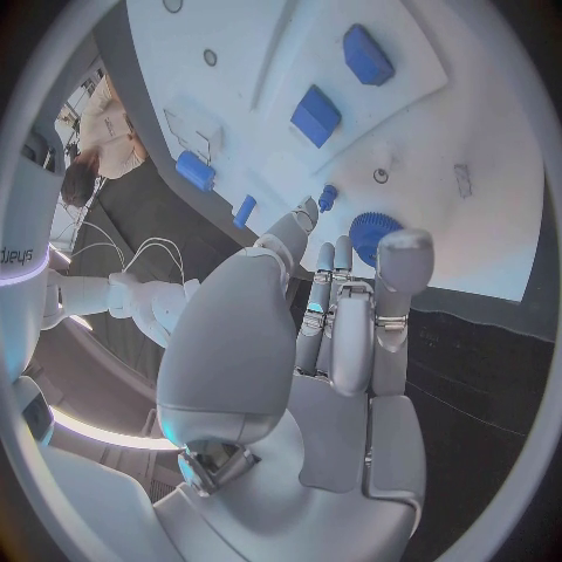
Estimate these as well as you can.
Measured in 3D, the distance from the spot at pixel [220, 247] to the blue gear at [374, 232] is 125.0 cm.
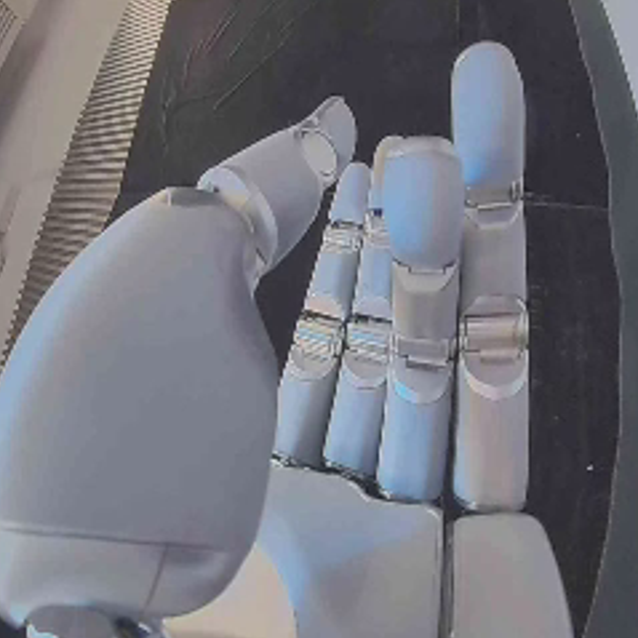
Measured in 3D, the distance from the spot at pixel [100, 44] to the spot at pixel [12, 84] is 51.5 cm.
